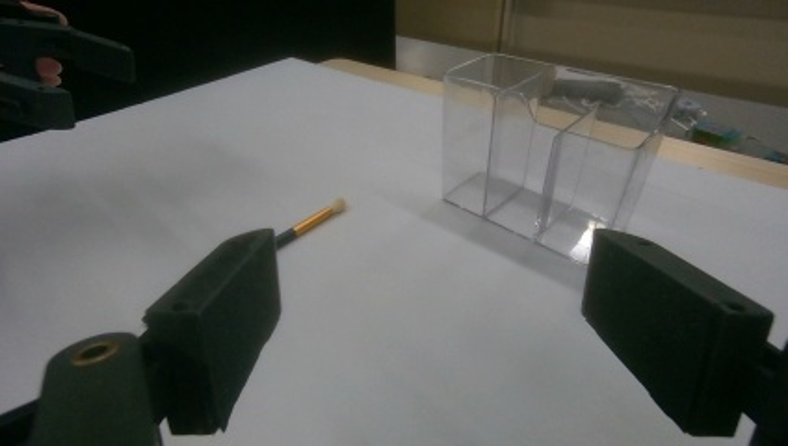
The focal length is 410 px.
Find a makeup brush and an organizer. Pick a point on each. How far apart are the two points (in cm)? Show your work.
Makeup brush: pixel (326, 212), depth ~ 31.5 cm
Organizer: pixel (521, 181), depth ~ 26.2 cm
Offset across the image ~ 13.6 cm
Depth offset = 31.5 - 26.2 = 5.3 cm
Total distance = sqrt(offset across the image**2 + depth offset**2) = sqrt(13.6**2 + 5.3**2) = 14.6 cm
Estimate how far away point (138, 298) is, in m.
0.260
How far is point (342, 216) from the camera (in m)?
0.319
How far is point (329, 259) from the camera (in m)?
0.281
